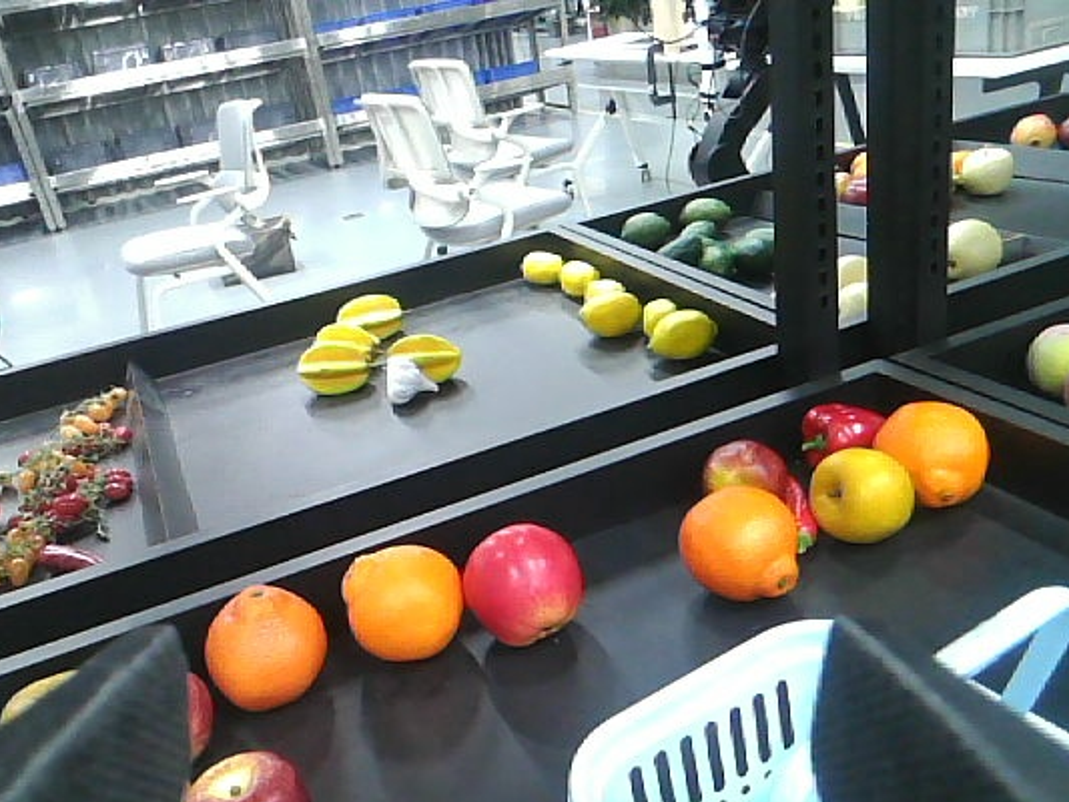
Width of the bright pink-red apple at [522, 576] please. I need it in inches.
Answer:
The bright pink-red apple at [522, 576] measures 3.5 inches across.
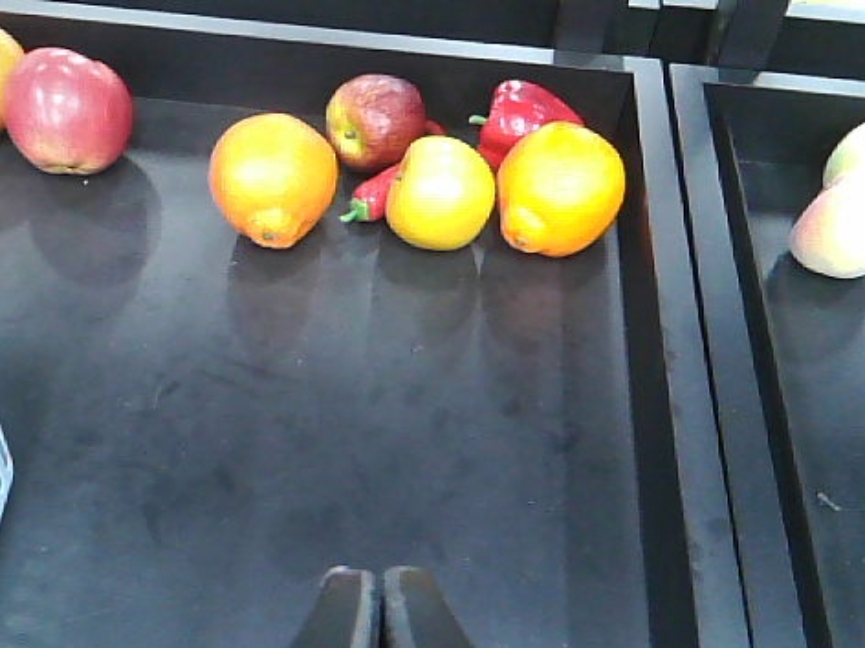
Width of the orange at [273, 165] please. I need it in inches.
Answer:
The orange at [273, 165] measures 3.5 inches across.
